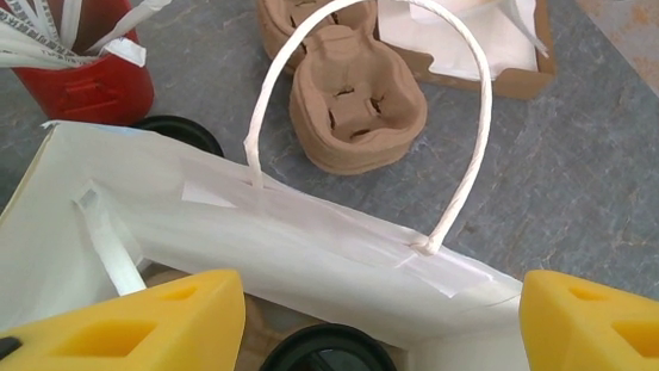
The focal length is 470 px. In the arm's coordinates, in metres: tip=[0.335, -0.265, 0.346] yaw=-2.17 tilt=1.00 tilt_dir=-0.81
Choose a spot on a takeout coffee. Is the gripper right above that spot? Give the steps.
Takeout coffee: pixel (324, 370)
Spot straight below the gripper: (277, 351)
Error right in the image ≈ 0.027 m
Error up in the image ≈ -0.009 m
Image right, in the arm's axes = (cos(yaw), sin(yaw)) = (cos(-2.17), sin(-2.17)) = (-0.564, -0.826)
Image up, in the arm's axes = (-sin(yaw), cos(yaw)) = (0.826, -0.564)
Move = error right × image right + error up × image up = 0.027 × (-0.564, -0.826) + (-0.009) × (0.826, -0.564) = (-0.023, -0.017) m
New position = tip + move = (0.335, -0.265) + (-0.023, -0.017) = (0.312, -0.282) m
Distance to move = √((-0.023)² + (-0.017)²) = 0.029 m
Lined up (within 0.02 m)? 0.029 ≥ 0.02, so no
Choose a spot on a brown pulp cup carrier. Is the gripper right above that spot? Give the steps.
Brown pulp cup carrier: pixel (346, 87)
Spot straight below the gripper: (277, 351)
Error right in the image ≈ 0.048 m
Error up in the image ≈ 0.229 m
Image right, in the arm's axes = (cos(yaw), sin(yaw)) = (cos(-2.17), sin(-2.17)) = (-0.564, -0.826)
Image up, in the arm's axes = (-sin(yaw), cos(yaw)) = (0.826, -0.564)
Move = error right × image right + error up × image up = 0.048 × (-0.564, -0.826) + 0.229 × (0.826, -0.564) = (0.162, -0.169) m
New position = tip + move = (0.335, -0.265) + (0.162, -0.169) = (0.497, -0.434) m
Distance to move = √(0.162² + (-0.169)²) = 0.234 m
Lined up (within 0.02 m)? 0.234 ≥ 0.02, so no
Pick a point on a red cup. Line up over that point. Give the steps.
Red cup: pixel (84, 74)
Spot straight below the gripper: (277, 351)
Error right in the image ≈ -0.153 m
Error up in the image ≈ 0.176 m
Image right, in the arm's axes = (cos(yaw), sin(yaw)) = (cos(-2.17), sin(-2.17)) = (-0.564, -0.826)
Image up, in the arm's axes = (-sin(yaw), cos(yaw)) = (0.826, -0.564)
Move = error right × image right + error up × image up = -0.153 × (-0.564, -0.826) + 0.176 × (0.826, -0.564) = (0.232, 0.027) m
New position = tip + move = (0.335, -0.265) + (0.232, 0.027) = (0.567, -0.238) m
Distance to move = √(0.232² + 0.027²) = 0.234 m
Already lined up (within 0.02 m)? 0.234 ≥ 0.02, so no
